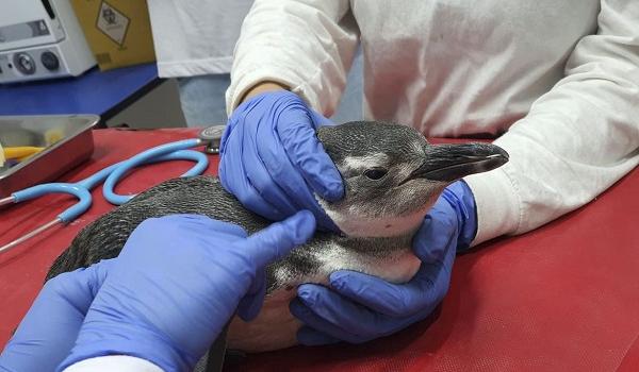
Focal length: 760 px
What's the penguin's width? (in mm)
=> about 168 millimetres
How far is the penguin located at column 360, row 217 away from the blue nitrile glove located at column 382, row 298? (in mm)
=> about 68 millimetres
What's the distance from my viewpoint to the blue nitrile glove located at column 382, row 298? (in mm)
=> about 596 millimetres
